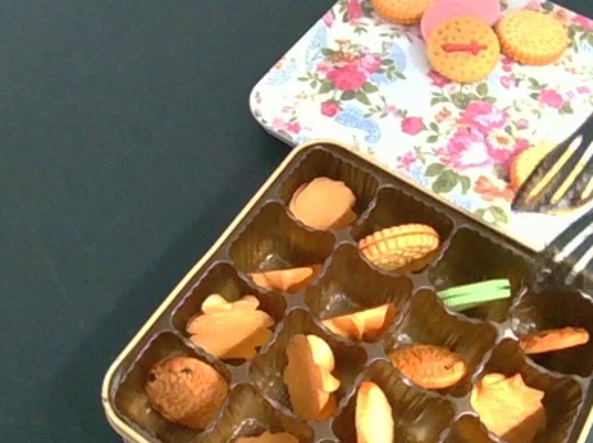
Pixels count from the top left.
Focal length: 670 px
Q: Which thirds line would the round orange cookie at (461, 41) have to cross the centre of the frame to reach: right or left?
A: Left.
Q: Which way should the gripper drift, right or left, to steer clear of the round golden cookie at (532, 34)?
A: Left.
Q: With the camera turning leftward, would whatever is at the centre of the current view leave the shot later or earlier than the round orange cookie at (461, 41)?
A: Later.
